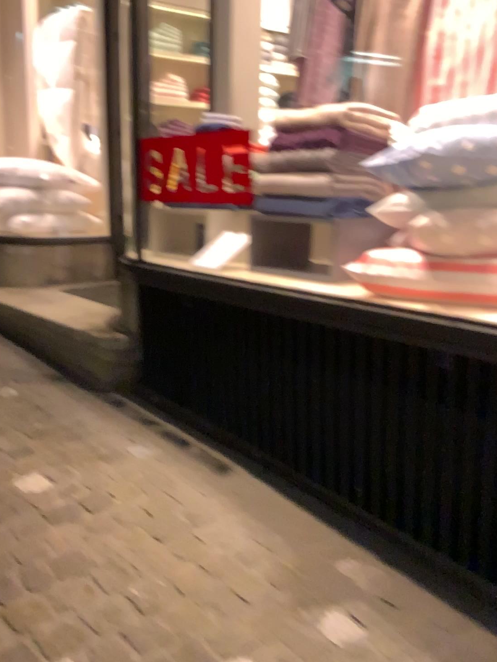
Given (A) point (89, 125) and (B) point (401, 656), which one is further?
(A) point (89, 125)

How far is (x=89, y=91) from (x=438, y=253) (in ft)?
9.71

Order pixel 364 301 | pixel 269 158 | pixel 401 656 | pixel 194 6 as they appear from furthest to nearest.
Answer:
1. pixel 194 6
2. pixel 269 158
3. pixel 364 301
4. pixel 401 656

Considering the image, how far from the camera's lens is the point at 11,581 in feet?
5.85

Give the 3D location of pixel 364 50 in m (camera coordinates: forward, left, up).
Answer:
(2.75, -0.43, 1.06)

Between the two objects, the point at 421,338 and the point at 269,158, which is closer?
the point at 421,338

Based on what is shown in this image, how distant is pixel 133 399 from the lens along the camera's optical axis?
3017 millimetres

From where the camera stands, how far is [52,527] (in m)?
2.02

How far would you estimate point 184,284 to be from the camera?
2.76 meters

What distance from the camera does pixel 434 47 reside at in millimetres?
2550

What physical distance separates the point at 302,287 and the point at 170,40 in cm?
251

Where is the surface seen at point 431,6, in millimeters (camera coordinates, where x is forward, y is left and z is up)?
(2573, -644, 1142)

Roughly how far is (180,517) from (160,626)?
1.48 feet

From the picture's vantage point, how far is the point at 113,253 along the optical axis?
3.78 metres

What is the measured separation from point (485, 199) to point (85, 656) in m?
1.60

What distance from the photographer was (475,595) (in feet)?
6.38

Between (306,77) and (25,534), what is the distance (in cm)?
222

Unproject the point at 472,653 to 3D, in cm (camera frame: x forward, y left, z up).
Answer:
(168, -51, -74)

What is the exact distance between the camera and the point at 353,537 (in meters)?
2.07

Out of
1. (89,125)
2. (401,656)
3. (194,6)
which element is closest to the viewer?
(401,656)

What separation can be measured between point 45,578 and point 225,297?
3.88 ft

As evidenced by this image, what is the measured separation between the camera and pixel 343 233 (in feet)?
8.21
